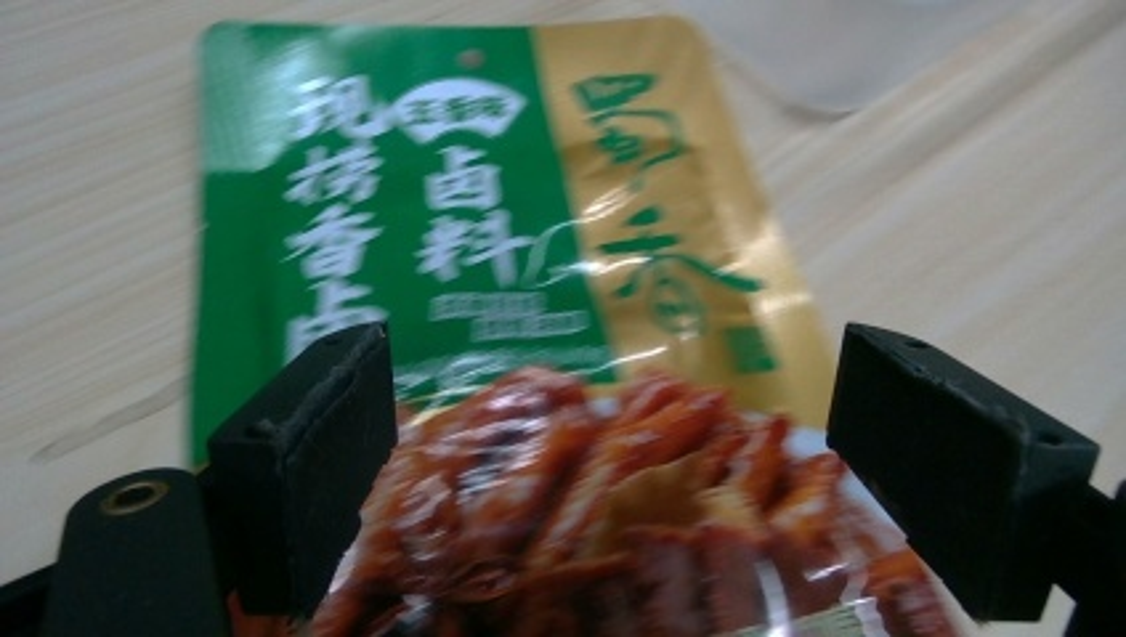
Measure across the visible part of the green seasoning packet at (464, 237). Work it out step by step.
Actual span ≈ 16.4 cm
Endpoints: (205, 241), (776, 234)
Apparent span = √((776 − 205)² + (241 − 234)²) = 571 px
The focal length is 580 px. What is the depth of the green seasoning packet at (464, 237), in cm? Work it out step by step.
Distance from the camera = focal length × actual span / apparent span = 580 × 16.4 / 571 = 16.7 cm
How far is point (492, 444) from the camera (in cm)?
12.8
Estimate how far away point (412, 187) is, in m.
0.167
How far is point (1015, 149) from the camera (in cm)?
19.6
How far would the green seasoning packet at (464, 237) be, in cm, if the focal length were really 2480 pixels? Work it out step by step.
Distance from the camera = focal length × actual span / apparent span = 2480 × 16.4 / 571 = 71.2 cm
